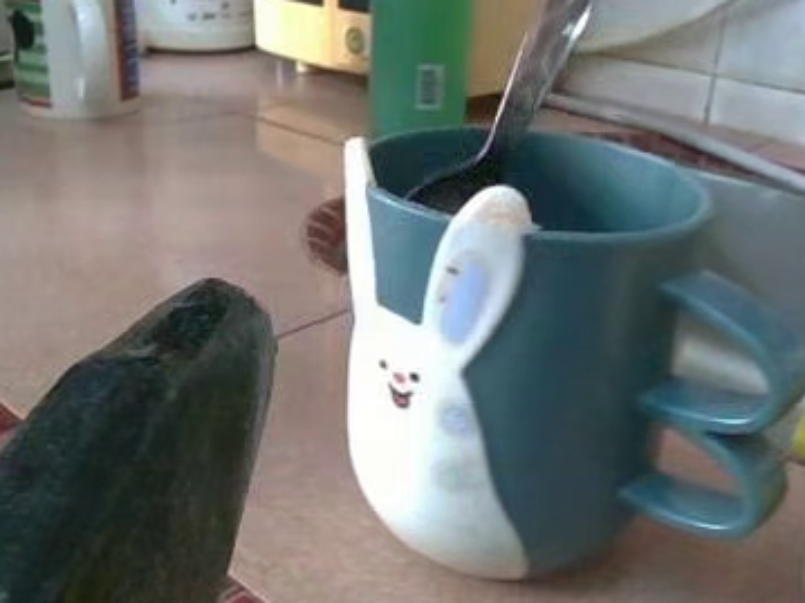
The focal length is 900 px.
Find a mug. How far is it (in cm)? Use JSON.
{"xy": [512, 391], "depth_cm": 18.0}
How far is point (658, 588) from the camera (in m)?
0.219
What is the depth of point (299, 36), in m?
0.693
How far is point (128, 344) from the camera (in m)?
0.079
